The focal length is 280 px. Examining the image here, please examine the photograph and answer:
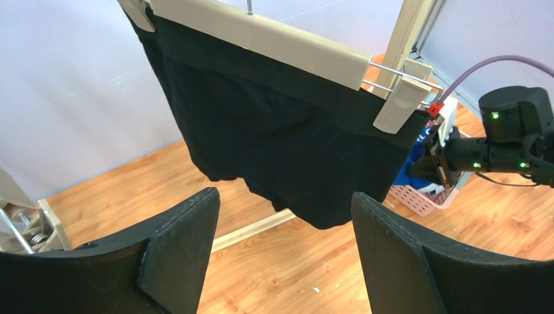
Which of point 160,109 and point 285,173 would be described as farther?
point 160,109

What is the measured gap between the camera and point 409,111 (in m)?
0.20

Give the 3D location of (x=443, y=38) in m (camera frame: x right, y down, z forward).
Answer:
(0.498, -0.372, 0.859)

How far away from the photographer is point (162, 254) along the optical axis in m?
0.09

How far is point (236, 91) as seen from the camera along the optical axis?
0.27 m

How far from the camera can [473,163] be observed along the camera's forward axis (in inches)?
17.11

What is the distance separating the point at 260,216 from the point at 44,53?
1.568 ft

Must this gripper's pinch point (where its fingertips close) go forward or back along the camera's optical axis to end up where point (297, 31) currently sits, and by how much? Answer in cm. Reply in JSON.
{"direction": "forward", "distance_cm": 5.4}

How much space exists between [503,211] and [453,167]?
29.3 cm

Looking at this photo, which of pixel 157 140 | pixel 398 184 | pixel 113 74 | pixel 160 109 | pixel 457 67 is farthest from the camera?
pixel 457 67

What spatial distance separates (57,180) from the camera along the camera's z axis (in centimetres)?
63.8

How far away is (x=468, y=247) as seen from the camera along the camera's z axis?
0.251 feet

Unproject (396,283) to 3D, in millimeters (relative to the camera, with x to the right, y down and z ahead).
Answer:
(36, 39, 87)

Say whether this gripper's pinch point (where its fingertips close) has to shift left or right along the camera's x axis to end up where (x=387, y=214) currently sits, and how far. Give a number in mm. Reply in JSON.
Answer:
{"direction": "right", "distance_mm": 40}

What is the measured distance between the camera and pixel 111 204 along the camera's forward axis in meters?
0.65

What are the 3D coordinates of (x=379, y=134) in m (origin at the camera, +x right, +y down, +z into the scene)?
(0.082, -0.021, 0.238)

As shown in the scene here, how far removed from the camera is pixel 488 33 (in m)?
0.74

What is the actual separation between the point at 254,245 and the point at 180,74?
0.41 metres

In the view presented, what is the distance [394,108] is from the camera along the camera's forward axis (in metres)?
0.20

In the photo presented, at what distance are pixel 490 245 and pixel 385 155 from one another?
52.0cm

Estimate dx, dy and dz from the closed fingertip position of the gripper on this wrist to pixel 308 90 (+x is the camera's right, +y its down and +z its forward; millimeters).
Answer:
(23, -76, 85)

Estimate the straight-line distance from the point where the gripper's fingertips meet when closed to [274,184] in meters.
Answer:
0.23

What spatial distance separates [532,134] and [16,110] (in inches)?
31.13

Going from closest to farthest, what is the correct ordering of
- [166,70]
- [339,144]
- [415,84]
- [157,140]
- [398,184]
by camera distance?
[415,84] → [339,144] → [166,70] → [398,184] → [157,140]

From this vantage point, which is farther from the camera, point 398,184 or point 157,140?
point 157,140

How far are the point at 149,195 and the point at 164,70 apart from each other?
0.43 meters
